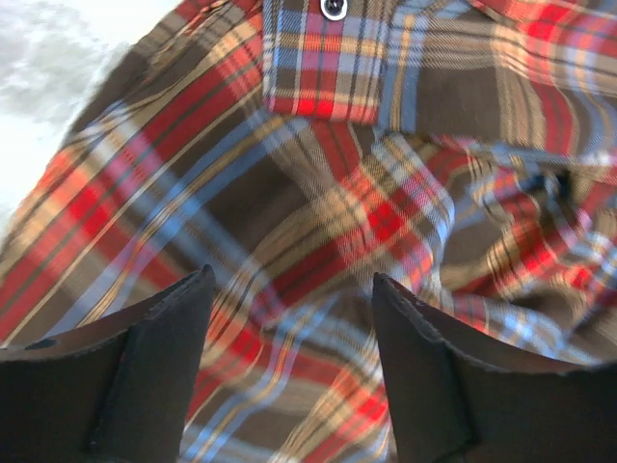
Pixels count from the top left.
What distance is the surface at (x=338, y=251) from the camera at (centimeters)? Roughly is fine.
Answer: Around 20 centimeters
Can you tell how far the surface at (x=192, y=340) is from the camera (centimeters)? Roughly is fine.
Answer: Around 12 centimeters
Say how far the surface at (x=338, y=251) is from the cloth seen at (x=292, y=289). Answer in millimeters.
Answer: Around 33 millimeters
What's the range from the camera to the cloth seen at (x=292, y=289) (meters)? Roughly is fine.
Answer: Around 0.21 meters
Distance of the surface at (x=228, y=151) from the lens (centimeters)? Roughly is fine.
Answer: Around 18 centimeters
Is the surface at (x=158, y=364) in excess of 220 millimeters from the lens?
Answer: No
